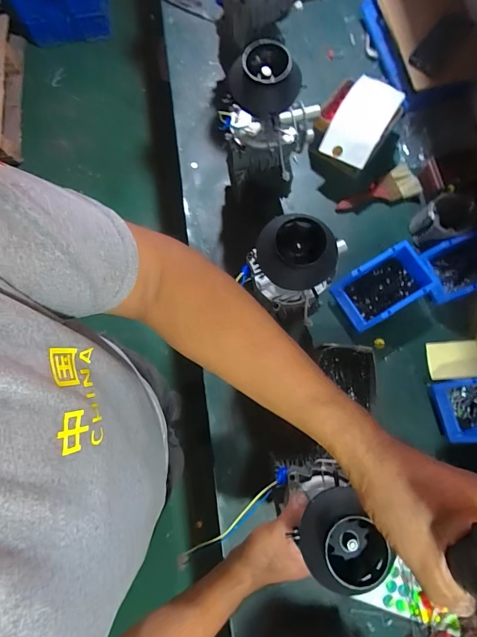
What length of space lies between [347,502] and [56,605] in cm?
30.5

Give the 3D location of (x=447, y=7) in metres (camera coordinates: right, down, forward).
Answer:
(0.485, -0.721, 0.771)

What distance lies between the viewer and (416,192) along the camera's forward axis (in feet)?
2.601

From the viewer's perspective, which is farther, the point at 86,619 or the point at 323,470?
the point at 323,470

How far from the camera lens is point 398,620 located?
24.55 inches

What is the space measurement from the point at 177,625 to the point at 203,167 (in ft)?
2.829

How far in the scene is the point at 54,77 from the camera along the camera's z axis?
1.822 metres

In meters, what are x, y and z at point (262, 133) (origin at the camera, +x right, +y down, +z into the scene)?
(0.043, -0.326, 0.584)

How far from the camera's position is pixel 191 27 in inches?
36.14

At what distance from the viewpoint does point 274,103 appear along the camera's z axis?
1.611 feet

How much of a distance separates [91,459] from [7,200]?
0.166 meters

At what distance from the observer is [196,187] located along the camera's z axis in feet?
2.676

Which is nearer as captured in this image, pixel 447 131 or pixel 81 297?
pixel 81 297

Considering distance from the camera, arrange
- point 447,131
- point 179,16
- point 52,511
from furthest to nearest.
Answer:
point 179,16
point 447,131
point 52,511

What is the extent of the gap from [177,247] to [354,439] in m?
0.217

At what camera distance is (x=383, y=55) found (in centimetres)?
83.5

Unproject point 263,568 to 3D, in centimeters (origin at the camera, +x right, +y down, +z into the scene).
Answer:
(3.2, 31.6, 42.0)

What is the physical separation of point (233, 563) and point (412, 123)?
0.978m

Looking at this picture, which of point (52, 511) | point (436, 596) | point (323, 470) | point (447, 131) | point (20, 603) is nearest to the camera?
point (20, 603)

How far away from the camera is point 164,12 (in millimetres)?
880

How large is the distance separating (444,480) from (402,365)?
0.527m

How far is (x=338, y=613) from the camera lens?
63.4 cm

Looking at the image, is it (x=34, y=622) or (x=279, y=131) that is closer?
(x=34, y=622)
